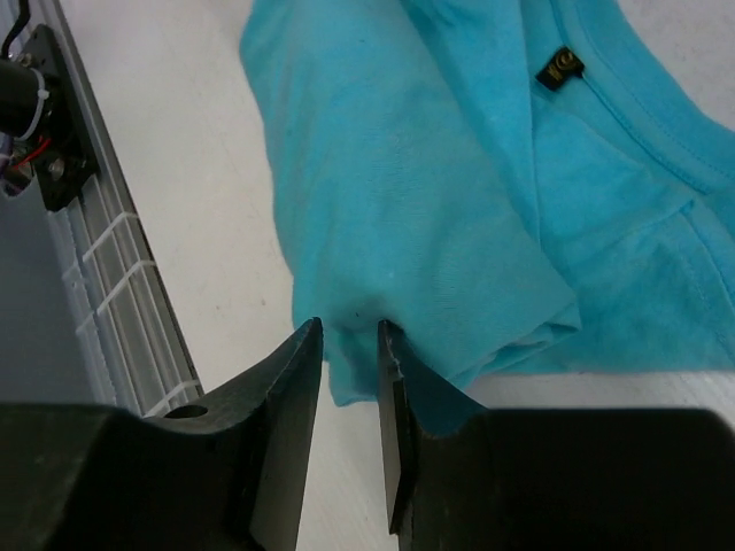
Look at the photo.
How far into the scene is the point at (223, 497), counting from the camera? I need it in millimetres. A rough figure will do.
58
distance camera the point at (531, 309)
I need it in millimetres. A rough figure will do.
140
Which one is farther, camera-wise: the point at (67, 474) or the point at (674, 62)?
point at (674, 62)
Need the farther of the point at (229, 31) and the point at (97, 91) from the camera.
point at (97, 91)
